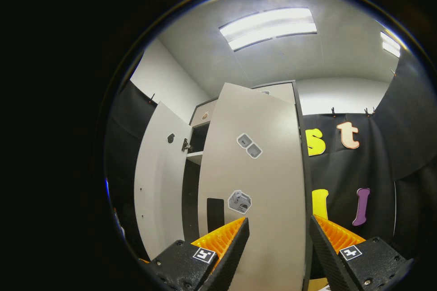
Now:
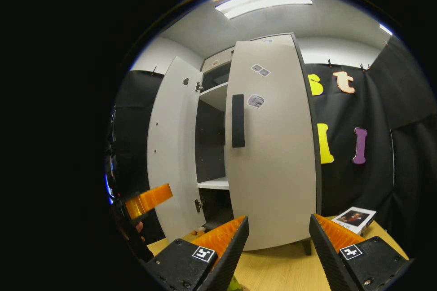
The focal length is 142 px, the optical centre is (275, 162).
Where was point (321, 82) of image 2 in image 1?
[323, 138]
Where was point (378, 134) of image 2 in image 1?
[381, 190]
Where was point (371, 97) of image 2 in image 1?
[376, 147]
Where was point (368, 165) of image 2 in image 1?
[368, 225]
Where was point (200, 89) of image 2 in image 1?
[188, 148]
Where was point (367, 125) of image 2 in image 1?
[370, 182]
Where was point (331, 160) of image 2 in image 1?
hidden
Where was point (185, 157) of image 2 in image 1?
[170, 225]
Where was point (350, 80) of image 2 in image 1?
[354, 132]
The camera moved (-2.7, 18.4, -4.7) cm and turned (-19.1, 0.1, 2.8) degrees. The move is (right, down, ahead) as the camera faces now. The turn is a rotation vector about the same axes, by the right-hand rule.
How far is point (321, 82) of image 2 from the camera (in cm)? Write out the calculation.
Match in image 1: (323, 138)
Lens distortion: too large to triangulate
Depth ≈ 90.6 cm
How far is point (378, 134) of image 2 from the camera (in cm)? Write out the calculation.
Match in image 1: (381, 190)
Lens distortion: too large to triangulate
Depth ≈ 96.6 cm
